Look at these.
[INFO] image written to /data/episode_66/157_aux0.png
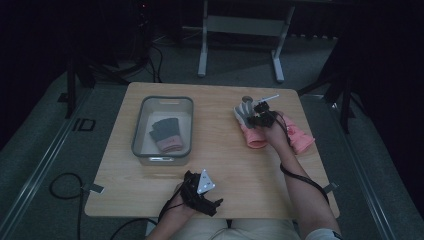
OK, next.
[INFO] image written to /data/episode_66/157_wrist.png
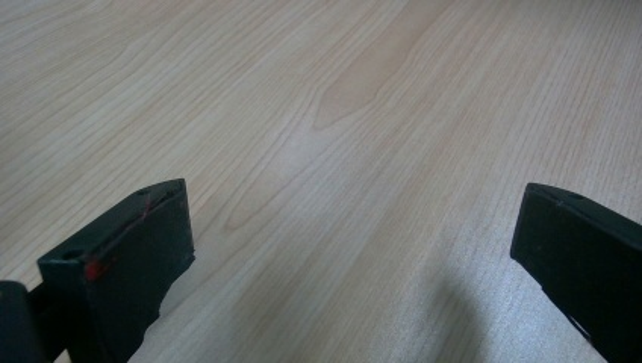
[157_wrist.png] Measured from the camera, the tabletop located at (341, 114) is 6 inches away.
